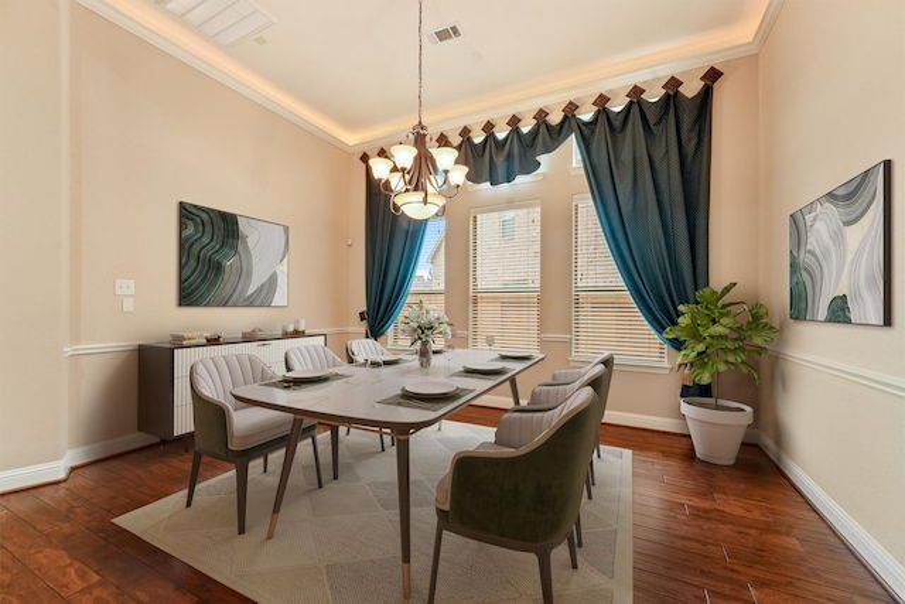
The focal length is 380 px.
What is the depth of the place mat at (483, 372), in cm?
239.8
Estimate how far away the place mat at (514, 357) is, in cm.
296.9
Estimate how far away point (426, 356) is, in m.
2.684
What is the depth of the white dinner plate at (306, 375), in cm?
220.8
